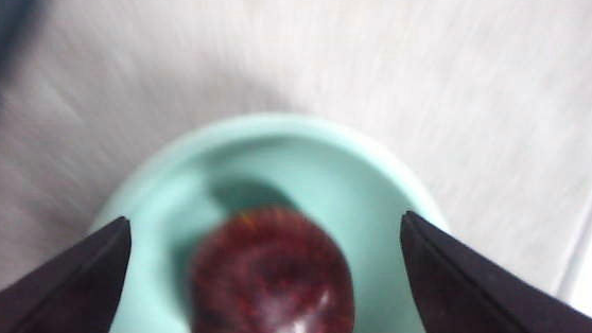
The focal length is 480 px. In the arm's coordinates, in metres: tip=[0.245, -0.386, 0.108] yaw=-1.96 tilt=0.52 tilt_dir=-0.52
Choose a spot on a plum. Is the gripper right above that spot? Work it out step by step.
Plum: pixel (273, 292)
Spot straight below the gripper: (262, 218)
Offset right in the image ≈ 0.002 m
Offset up in the image ≈ -0.022 m
Image right, in the arm's axes = (cos(yaw), sin(yaw)) = (cos(-1.96), sin(-1.96)) = (-0.379, -0.925)
Image up, in the arm's axes = (-sin(yaw), cos(yaw)) = (0.925, -0.379)
Move = offset right × image right + offset up × image up = 0.002 × (-0.379, -0.925) + (-0.022) × (0.925, -0.379) = (-0.021, 0.006) m
New position = tip + move = (0.245, -0.386) + (-0.021, 0.006) = (0.224, -0.380) m
Length of the move = √((-0.021)² + 0.006²) = 0.022 m
Lined up (within 0.02 m)? 0.022 ≥ 0.02, so no
